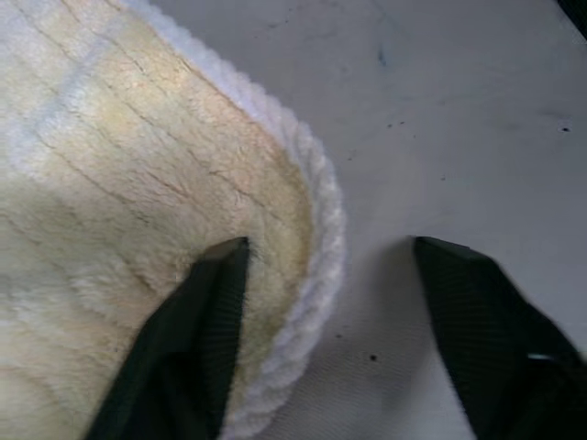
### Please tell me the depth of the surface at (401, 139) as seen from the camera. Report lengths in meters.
0.110 m.

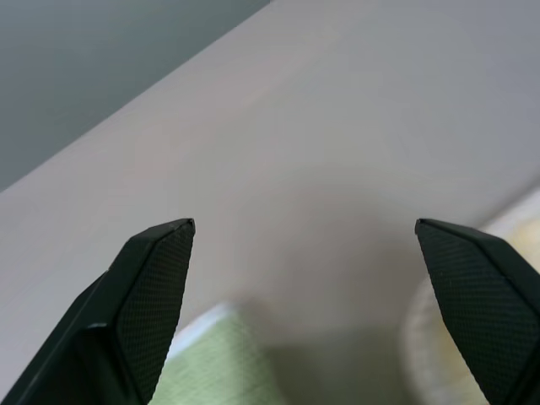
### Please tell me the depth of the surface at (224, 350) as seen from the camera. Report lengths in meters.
0.178 m.

